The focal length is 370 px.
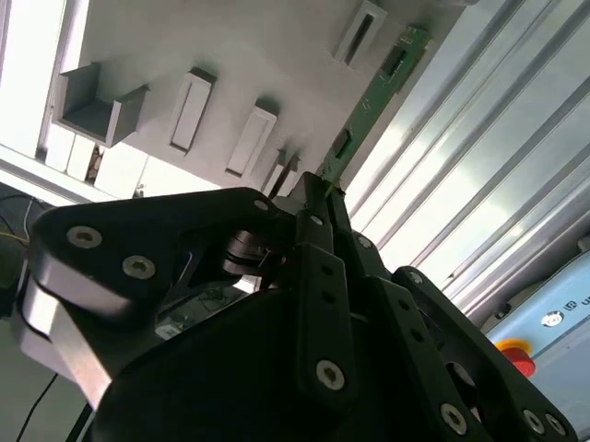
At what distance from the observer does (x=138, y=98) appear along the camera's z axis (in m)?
0.239

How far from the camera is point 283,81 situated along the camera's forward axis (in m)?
0.238

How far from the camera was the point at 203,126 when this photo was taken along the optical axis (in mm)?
255

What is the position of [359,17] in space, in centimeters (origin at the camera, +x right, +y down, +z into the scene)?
(3.6, -11.0, 19.8)

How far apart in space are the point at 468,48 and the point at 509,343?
0.242 m

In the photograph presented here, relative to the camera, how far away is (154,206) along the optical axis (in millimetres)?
89

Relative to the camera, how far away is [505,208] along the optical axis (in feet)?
0.948

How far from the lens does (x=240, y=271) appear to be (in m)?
0.109

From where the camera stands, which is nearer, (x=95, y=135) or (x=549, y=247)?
(x=95, y=135)

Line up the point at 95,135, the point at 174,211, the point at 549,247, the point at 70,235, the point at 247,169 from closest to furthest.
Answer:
the point at 70,235
the point at 174,211
the point at 95,135
the point at 247,169
the point at 549,247

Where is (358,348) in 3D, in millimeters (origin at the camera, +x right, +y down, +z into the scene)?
(15, 30, 83)

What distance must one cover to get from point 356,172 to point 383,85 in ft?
0.407

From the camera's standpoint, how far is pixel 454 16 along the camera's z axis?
8.38 inches

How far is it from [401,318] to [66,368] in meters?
0.073

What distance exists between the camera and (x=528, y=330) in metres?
0.303

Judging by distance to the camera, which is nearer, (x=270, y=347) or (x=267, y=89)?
(x=270, y=347)

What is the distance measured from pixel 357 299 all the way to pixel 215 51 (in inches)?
7.59

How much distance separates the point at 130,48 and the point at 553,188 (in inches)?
12.59

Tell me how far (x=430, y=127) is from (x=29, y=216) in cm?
148.0

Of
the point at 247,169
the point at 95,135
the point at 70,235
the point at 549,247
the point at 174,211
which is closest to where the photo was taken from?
the point at 70,235

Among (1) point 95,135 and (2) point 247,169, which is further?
(2) point 247,169

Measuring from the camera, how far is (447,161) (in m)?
0.270

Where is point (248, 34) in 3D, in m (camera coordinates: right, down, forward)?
(-0.028, -0.114, 0.224)
